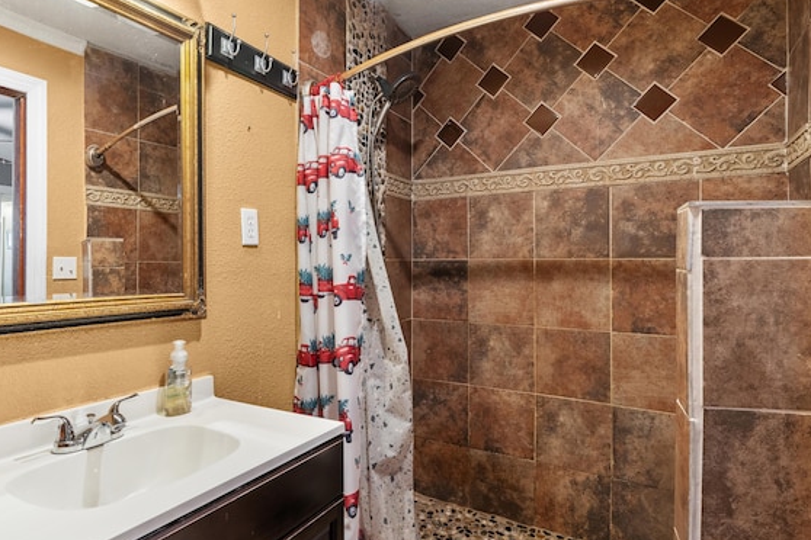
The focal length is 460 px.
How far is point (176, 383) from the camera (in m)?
1.21
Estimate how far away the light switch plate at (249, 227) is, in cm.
148.1
